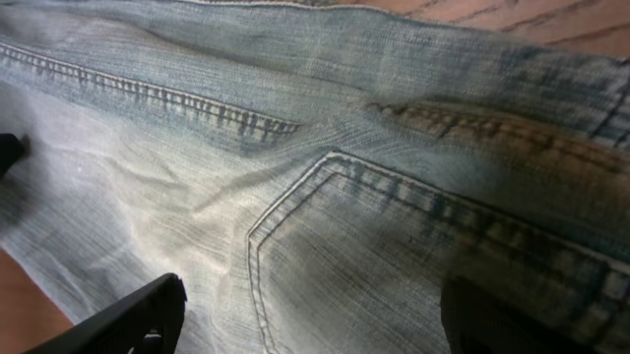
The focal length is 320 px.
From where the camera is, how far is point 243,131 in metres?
0.160

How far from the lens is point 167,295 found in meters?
0.085

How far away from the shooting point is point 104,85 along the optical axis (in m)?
0.202

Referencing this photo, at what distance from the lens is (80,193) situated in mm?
237

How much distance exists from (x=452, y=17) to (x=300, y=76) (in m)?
0.066

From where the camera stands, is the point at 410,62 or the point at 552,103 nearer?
the point at 552,103

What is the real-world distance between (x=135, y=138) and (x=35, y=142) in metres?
0.117

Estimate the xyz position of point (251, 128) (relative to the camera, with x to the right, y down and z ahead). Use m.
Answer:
(-0.030, -0.023, 0.158)

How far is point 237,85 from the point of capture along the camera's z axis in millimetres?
163

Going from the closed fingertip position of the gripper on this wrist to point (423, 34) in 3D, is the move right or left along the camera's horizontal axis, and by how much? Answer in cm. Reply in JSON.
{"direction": "right", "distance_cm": 4.4}

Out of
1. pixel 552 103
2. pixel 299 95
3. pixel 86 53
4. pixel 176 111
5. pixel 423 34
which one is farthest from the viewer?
pixel 86 53

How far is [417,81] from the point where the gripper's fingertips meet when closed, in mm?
91

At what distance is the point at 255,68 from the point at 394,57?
67 mm

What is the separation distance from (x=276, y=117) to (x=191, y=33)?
2.67 inches

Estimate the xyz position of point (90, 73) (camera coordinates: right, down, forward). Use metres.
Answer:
(-0.145, -0.067, 0.206)

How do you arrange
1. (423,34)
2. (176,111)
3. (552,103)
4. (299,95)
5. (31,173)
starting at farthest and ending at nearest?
(31,173), (176,111), (299,95), (423,34), (552,103)

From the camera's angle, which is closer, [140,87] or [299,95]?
[299,95]

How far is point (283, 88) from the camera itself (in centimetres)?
15.4

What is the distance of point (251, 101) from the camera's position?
0.161 meters

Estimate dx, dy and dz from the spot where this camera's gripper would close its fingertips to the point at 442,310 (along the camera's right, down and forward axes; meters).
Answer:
(0.039, 0.006, 0.001)

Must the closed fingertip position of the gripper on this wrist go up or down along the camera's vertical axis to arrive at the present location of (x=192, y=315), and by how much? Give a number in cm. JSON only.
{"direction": "down", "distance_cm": 5.3}

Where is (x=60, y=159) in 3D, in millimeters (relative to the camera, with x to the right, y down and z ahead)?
(-190, -12, 239)

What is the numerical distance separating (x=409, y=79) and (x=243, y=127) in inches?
3.21

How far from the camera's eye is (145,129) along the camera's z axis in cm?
19.5

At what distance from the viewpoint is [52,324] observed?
0.995ft

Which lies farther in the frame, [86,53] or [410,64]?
[86,53]
